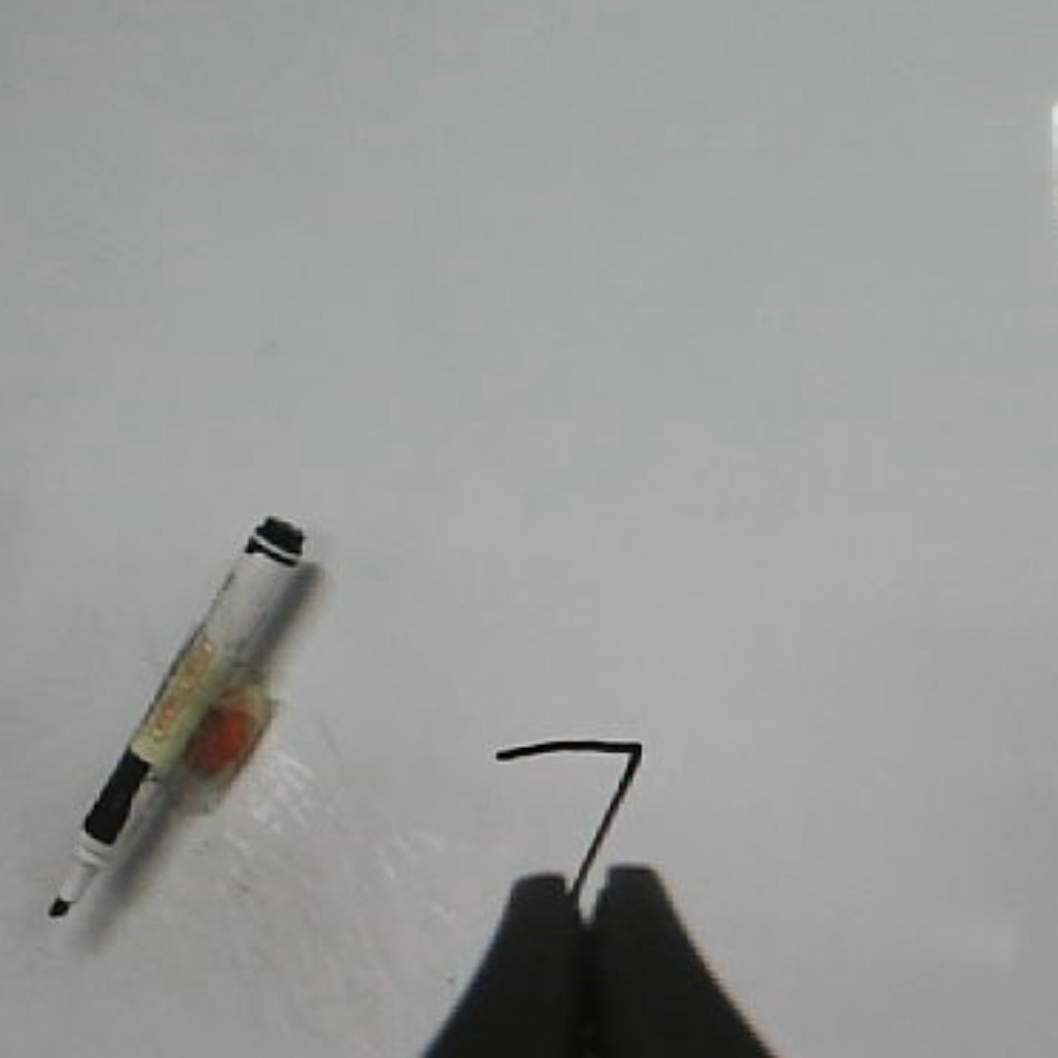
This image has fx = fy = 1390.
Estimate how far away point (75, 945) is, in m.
0.445
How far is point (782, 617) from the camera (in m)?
0.359
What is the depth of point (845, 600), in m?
0.352
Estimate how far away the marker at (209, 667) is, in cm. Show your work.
True size ~ 13.8 cm
Endpoints: (56, 915), (296, 528)
Apparent size = sqrt((296 - 56)**2 + (915 - 528)**2) = 455 px
Depth = focal length * true size / apparent size = 1390 * 13.8 / 455 = 42.2 cm
